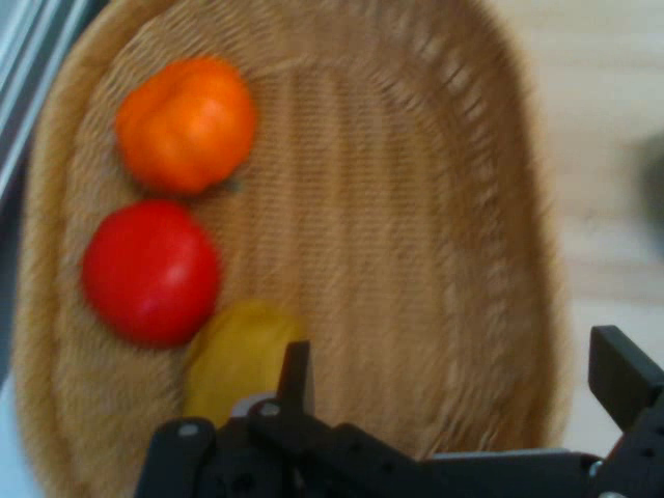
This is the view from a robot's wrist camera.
> Where along the depth axis is the yellow fruit seen at (236, 352), counting from the camera?
0.305 m.
> To pick up the glossy red round tomato-like vegetable seen at (150, 267), how wide is it across?
0.074 m.
> Give the depth of the glossy red round tomato-like vegetable seen at (150, 267) relative to the camera.
0.314 m.
> How far is the glossy red round tomato-like vegetable seen at (150, 267) from the yellow fruit seen at (236, 352)?
0.061 m.
